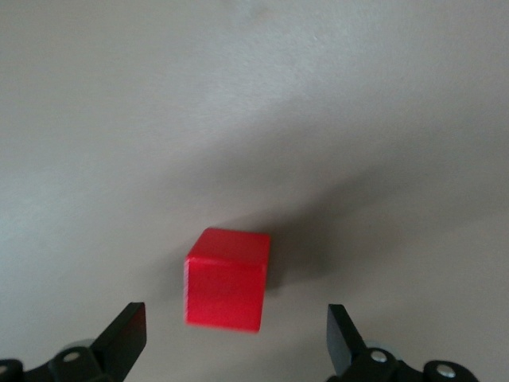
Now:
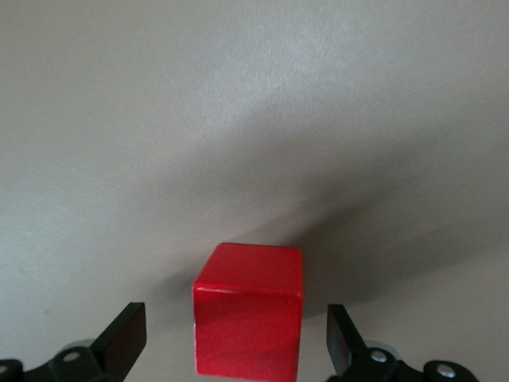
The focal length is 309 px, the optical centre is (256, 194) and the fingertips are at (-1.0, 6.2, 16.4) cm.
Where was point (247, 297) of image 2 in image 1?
[226, 268]
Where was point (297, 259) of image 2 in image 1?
[267, 241]
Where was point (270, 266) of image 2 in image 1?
[244, 246]
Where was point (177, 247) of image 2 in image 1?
[172, 230]
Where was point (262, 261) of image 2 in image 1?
[239, 242]
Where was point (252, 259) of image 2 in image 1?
[231, 240]
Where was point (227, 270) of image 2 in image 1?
[211, 248]
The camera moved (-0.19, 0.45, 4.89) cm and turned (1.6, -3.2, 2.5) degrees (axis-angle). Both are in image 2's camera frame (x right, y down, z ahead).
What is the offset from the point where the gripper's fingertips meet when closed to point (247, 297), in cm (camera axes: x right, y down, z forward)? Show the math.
Match in image 1: (226, 268)
Lens distortion: small
Without the rotation = (226, 268) rotated by (-1.6, 3.2, -2.5) degrees = (247, 278)
Parallax in y = 278 − 297 = -19 px
Pixels from centre = 278 − 194 = 84 px
Depth = (focal length × move down − pixels from centre × move ahead) ÷ parallax = (309 × 0.45 − 84 × 4.89) ÷ (-19) = (139.05 − 410.76) ÷ (-19) = -271.71 ÷ (-19) = 14.3 cm
Right of the camera = (x − centre x) × depth ÷ focal length = (247 − 256) × 14.3 ÷ 309 = -0.4 cm
Down from the camera = (y − centre y) × depth ÷ focal length = (297 − 194) × 14.3 ÷ 309 = 4.8 cm
Offset = (right, down, depth) − fingertips = (-0.4, 4.8, 14.3) − (-1.0, 6.2, 16.4) = (0.6, -1.4, -2.1) cm
Would closing now pinch that exact spot? maybe
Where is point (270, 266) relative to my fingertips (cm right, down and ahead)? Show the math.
Match in image 1: (244, 246)
Lens distortion: small
Without the rotation = (244, 246) rotated by (-1.6, 3.2, -2.5) degrees = (264, 255)
Parallax in y = 255 − 266 = -11 px
Pixels from centre = 255 − 194 = 61 px
Depth = (focal length × move down − pixels from centre × move ahead) ÷ parallax = (309 × 0.45 − 61 × 4.89) ÷ (-11) = (139.05 − 298.29) ÷ (-11) = -159.24 ÷ (-11) = 14.5 cm
Right of the camera = (x − centre x) × depth ÷ focal length = (270 − 256) × 14.5 ÷ 309 = 0.7 cm
Down from the camera = (y − centre y) × depth ÷ focal length = (266 − 194) × 14.5 ÷ 309 = 3.4 cm
Offset = (right, down, depth) − fingertips = (0.7, 3.4, 14.5) − (-1.0, 6.2, 16.4) = (1.7, -2.8, -1.9) cm
Would closing now pinch that exact spot? no
